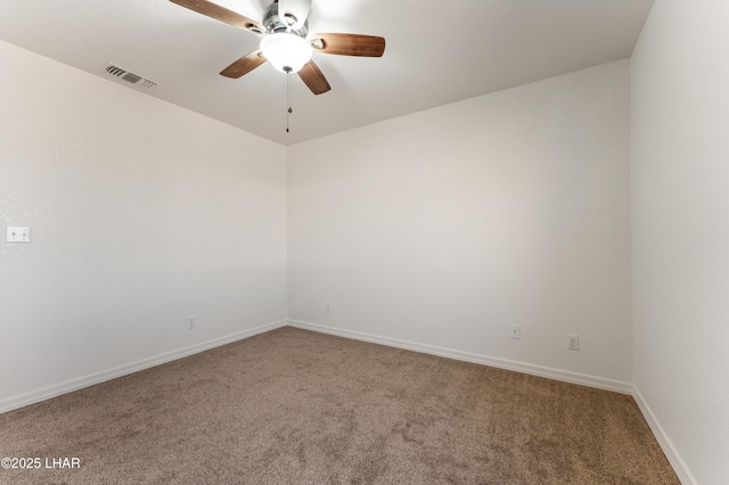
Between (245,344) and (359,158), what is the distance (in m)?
2.54

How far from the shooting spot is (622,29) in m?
1.94

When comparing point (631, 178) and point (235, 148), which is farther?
point (235, 148)

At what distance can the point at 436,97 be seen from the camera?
287 centimetres

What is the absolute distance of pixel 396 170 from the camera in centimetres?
333

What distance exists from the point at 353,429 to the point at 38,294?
248 cm

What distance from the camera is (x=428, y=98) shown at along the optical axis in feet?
9.47

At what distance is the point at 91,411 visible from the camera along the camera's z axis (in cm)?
201

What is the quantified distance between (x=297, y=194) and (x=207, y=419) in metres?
2.89

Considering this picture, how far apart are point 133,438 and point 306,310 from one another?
7.80ft

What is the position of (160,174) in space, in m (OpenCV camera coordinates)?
(-1.99, -0.66, 2.91)

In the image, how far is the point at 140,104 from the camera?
2.75m

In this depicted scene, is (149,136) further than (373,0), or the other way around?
(149,136)

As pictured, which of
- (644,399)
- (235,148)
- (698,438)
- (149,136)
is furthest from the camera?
(235,148)

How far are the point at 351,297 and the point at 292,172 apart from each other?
1.96 meters

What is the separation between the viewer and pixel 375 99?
9.52 ft

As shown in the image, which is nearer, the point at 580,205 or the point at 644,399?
the point at 644,399

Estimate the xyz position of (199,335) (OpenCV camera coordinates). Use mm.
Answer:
(-1763, 994, 3193)

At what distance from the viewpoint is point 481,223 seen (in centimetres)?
282

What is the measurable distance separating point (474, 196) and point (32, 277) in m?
3.60

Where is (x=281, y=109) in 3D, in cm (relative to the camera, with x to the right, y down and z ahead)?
(-86, -138, 310)

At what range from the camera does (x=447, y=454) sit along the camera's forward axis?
158 centimetres

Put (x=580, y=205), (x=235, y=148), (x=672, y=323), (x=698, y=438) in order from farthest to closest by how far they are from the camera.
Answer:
(x=235, y=148), (x=580, y=205), (x=672, y=323), (x=698, y=438)
